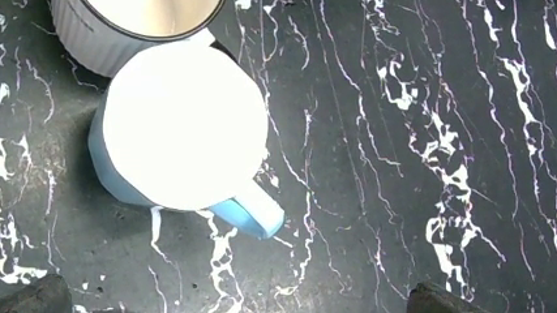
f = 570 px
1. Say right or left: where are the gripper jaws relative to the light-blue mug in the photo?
Right
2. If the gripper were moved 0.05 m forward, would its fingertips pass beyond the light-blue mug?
No
